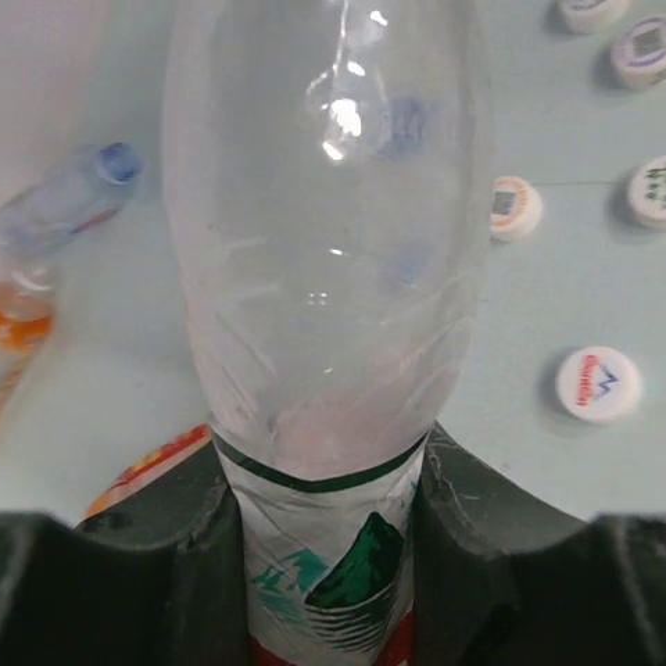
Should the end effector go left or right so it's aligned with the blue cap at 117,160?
left
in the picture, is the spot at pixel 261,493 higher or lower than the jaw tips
lower
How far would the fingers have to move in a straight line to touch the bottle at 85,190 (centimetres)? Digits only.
43.3
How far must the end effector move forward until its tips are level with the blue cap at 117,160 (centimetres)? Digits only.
33.7
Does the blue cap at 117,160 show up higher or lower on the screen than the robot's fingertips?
higher
